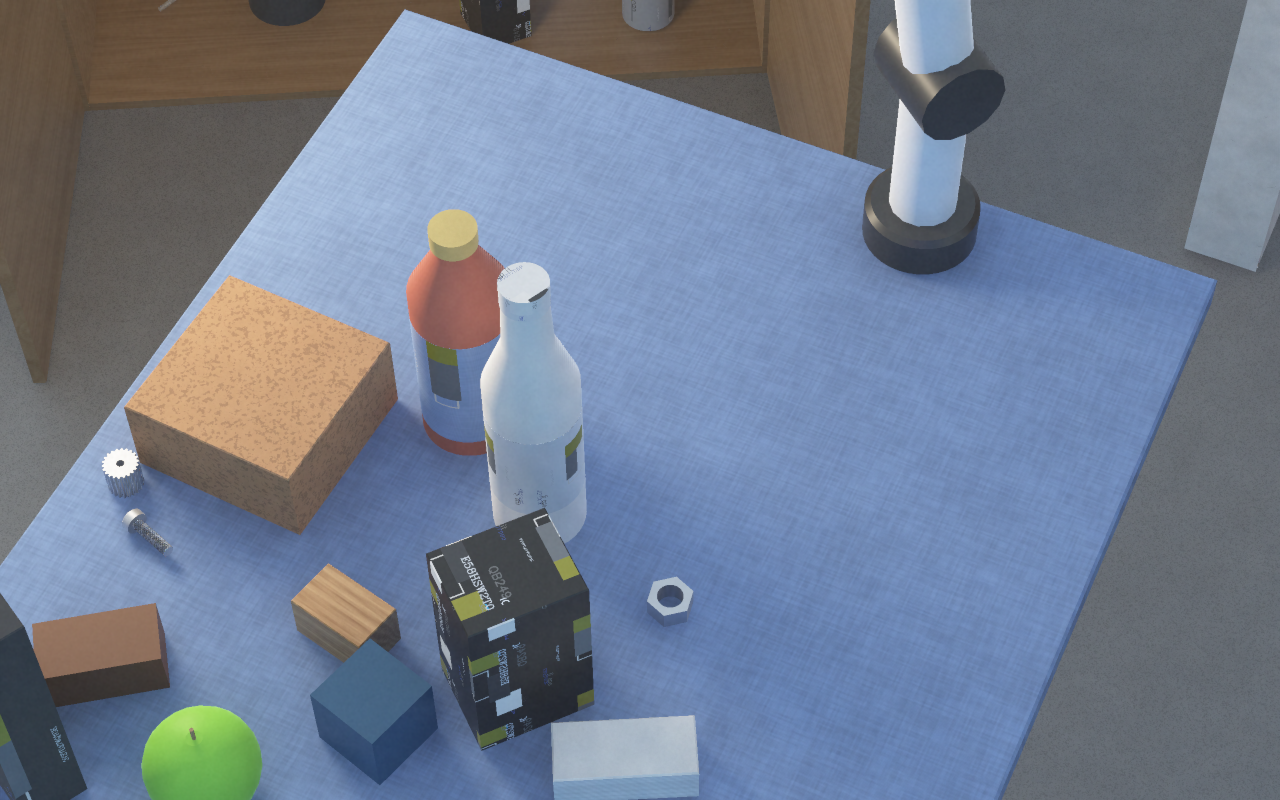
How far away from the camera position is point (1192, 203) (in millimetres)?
2871

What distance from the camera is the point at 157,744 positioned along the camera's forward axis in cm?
145.7

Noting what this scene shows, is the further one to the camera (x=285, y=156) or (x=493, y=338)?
(x=285, y=156)

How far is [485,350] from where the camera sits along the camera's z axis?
156.4cm

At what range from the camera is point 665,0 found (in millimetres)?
2986

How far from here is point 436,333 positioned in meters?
1.55

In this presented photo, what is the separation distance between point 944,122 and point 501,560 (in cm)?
41.9

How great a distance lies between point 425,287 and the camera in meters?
1.54

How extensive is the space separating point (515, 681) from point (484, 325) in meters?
0.22

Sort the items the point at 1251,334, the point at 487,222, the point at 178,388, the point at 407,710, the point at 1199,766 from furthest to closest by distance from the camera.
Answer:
the point at 1251,334 → the point at 1199,766 → the point at 487,222 → the point at 178,388 → the point at 407,710

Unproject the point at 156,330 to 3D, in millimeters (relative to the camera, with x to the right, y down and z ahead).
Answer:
(-529, -76, 2775)

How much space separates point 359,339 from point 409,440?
0.253 feet

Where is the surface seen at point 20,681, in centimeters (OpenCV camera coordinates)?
(-33.9, 15.4, 138.8)

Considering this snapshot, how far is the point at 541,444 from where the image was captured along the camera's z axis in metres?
1.51

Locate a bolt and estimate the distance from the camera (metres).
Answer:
[140, 526], 1.604 metres

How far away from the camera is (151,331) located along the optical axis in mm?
2774

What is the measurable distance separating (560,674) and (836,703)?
174mm

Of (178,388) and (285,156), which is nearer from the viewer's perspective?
(178,388)
